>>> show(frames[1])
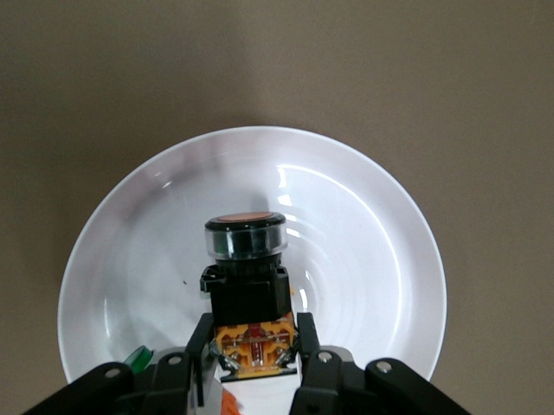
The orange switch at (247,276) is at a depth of 13.9 cm.
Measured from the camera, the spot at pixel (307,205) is 17.0 cm away.
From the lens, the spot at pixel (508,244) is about 19.1 cm away.
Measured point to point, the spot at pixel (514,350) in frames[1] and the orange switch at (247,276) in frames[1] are 17.7 cm apart.
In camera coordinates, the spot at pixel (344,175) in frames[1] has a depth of 16.5 cm.
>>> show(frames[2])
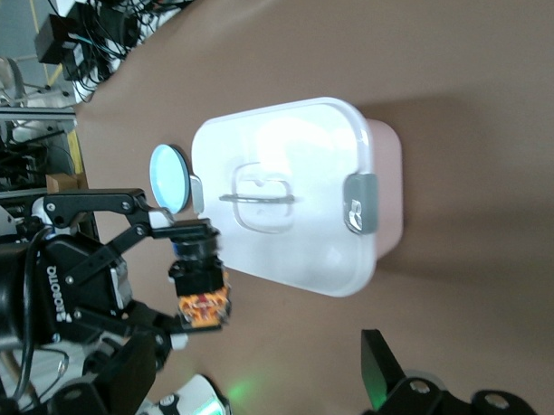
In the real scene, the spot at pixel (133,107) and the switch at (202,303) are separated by 89.4 cm, point to point.
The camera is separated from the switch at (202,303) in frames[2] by 30.9 cm.
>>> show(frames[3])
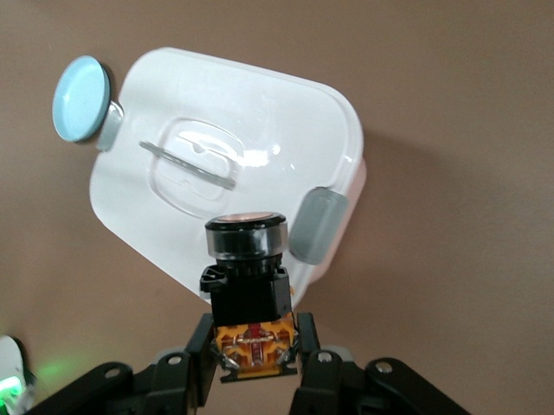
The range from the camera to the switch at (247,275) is 14.0 cm.
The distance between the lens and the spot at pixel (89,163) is 69.7 cm.
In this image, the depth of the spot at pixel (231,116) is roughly 33.9 cm.
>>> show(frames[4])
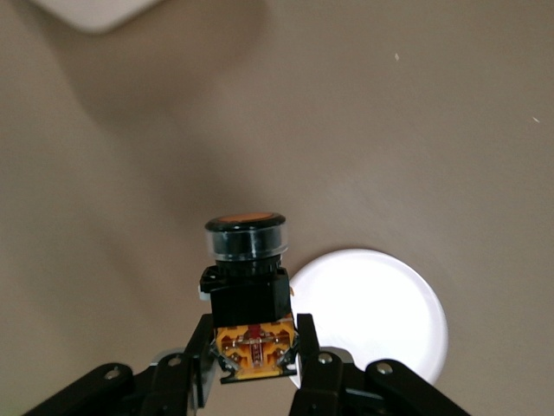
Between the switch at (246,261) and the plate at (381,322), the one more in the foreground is the switch.
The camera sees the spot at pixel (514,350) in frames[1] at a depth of 20.0 cm.
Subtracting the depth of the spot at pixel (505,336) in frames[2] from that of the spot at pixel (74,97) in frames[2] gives 91.7 cm.
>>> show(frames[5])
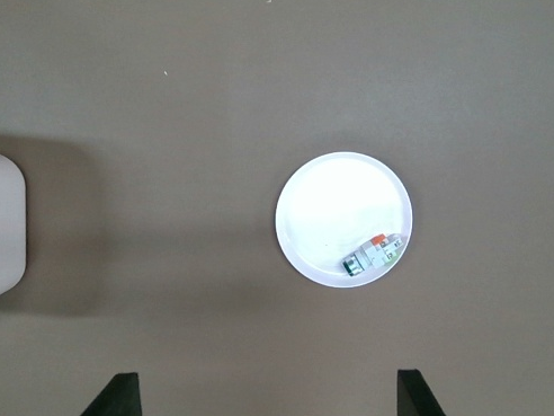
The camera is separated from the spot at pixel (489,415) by 61.6 cm.
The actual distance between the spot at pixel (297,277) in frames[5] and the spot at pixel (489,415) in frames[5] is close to 35.1 cm.
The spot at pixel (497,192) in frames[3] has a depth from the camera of 35.7 cm.
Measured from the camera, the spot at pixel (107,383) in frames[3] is 10.2 cm away.
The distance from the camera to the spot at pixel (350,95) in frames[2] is 53.2 cm.
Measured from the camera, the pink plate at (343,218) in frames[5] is 59.9 cm away.
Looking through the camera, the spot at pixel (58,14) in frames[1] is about 14.9 cm away.
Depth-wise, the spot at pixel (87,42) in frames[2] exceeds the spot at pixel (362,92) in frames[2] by 57.8 cm.
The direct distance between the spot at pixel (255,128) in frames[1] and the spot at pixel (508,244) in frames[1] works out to 15.9 cm.
